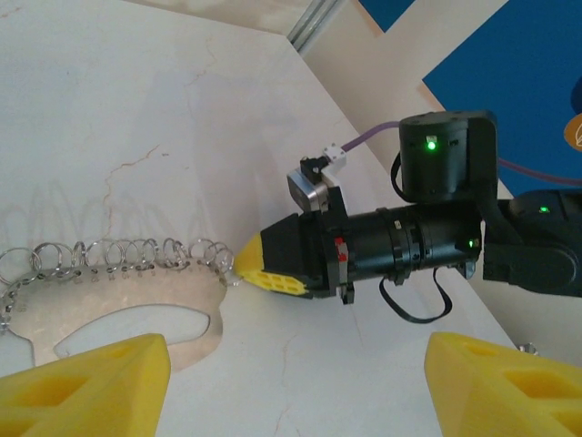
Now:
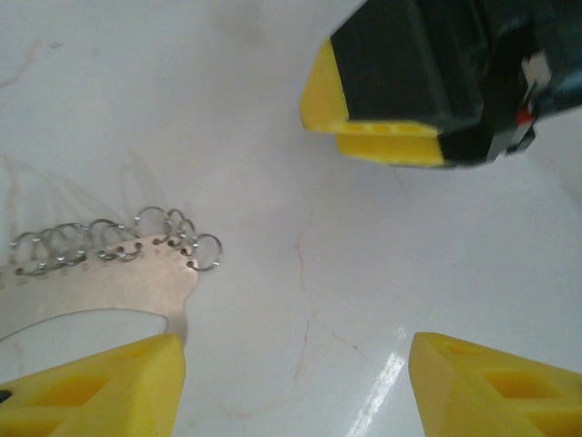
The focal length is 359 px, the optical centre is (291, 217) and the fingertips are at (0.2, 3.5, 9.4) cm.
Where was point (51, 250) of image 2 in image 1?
[132, 257]
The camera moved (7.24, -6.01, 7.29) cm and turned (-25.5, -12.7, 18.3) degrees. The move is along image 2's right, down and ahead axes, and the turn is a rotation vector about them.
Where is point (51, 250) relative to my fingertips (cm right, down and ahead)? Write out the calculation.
Same point in image 1: (132, 257)
Lens distortion: small
Corrected for the turn = (132, 257) rotated by (25.5, 12.7, -18.3) degrees = (212, 132)
Parallax in x = 212 - 51 = 161 px
Pixels from centre = 212 - 291 = -79 px
Depth = (focal length * move right - pixels from centre * move ahead) / parallax = (359 * 7.24 - (-79) * 7.29) / 161 = (2599.16 - (-575.91)) / 161 = 3175.07 / 161 = 19.7 cm
Right of the camera ~ -13.3 cm
Down from the camera ~ 1.8 cm
Offset = (right, down, depth) - fingertips = (-13.3, 1.8, 19.7) - (0.2, 3.5, 9.4) = (-13.5, -1.7, 10.3) cm
Would closing now pinch that exact spot? no
